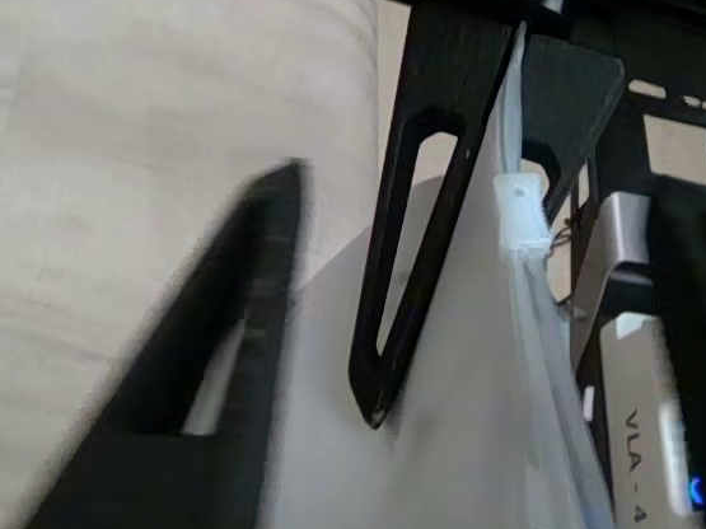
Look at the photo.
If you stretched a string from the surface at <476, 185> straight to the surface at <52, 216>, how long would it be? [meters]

0.164

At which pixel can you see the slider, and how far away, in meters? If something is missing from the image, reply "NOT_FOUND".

<520, 212>, 0.124 meters

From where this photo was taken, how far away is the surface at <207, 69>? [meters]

0.293

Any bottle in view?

No.

